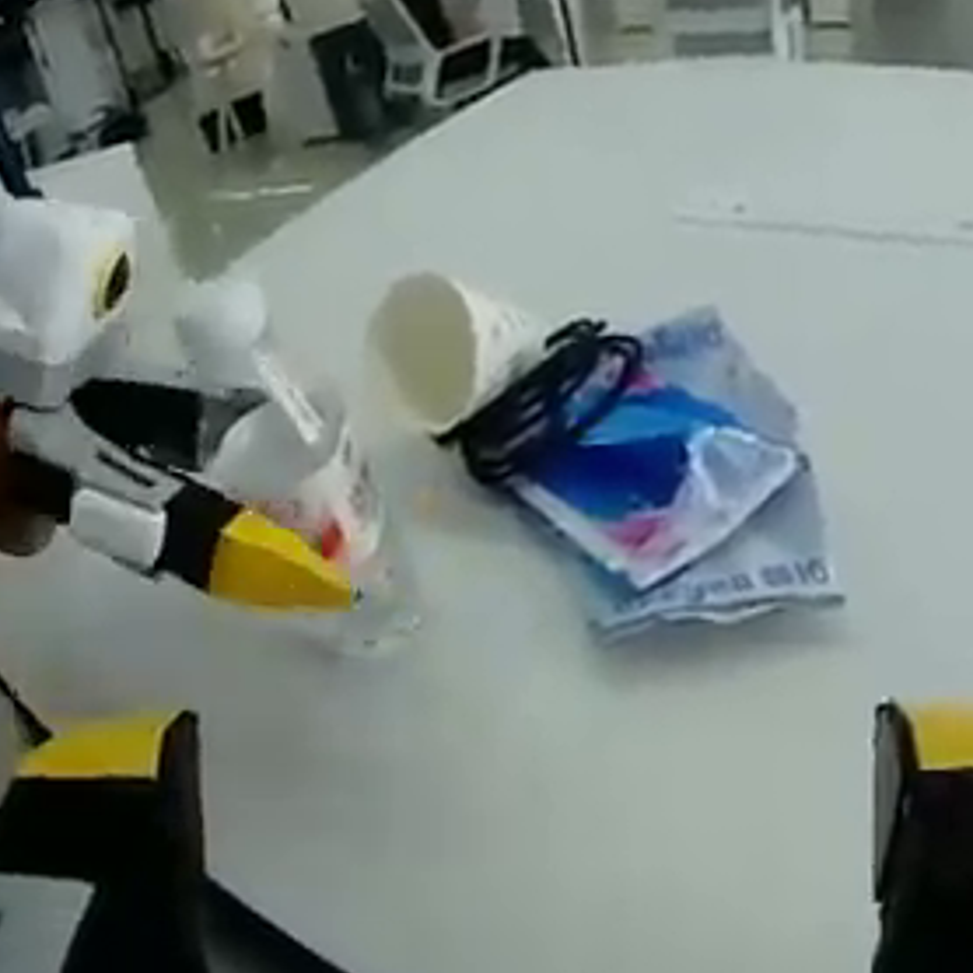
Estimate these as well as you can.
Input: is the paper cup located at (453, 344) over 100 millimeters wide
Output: no
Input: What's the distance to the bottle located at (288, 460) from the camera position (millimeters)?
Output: The depth is 258 millimeters.
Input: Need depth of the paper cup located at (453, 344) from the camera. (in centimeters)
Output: Close to 34.7 centimeters.
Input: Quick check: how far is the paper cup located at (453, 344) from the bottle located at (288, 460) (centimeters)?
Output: Straight line: 11.3 centimeters.
